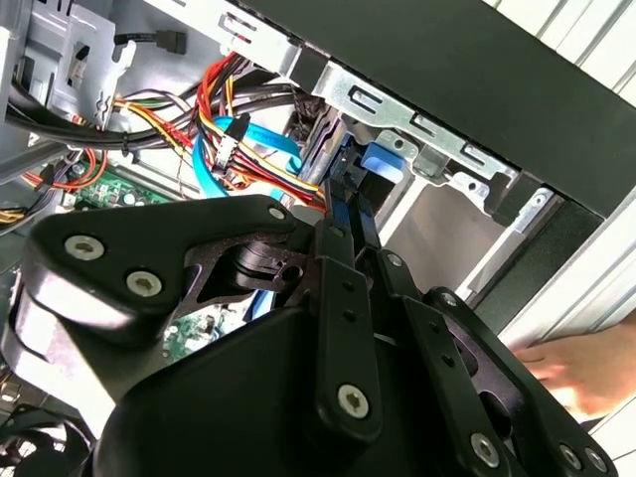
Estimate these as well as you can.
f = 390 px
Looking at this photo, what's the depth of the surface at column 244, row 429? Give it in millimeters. 61 millimetres.
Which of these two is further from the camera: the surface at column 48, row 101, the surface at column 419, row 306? The surface at column 48, row 101.
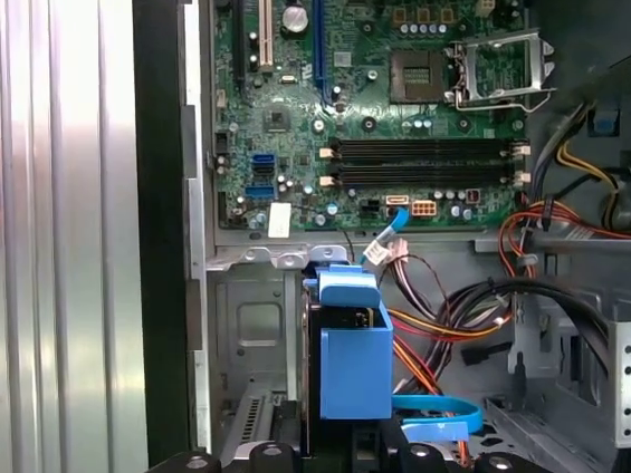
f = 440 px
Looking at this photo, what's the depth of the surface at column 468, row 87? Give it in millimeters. 343 millimetres.
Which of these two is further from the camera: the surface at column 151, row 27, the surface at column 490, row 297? The surface at column 490, row 297.
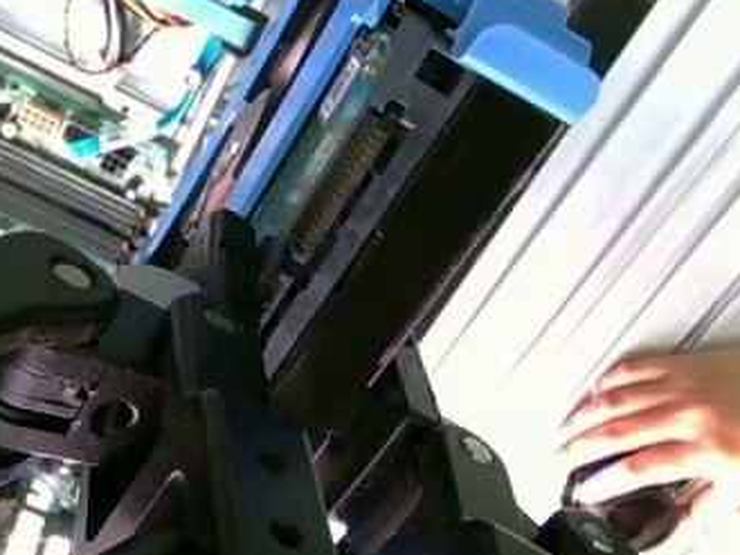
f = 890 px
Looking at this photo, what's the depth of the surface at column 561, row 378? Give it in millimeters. 537 millimetres.
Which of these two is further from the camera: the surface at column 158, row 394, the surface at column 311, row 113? The surface at column 311, row 113.
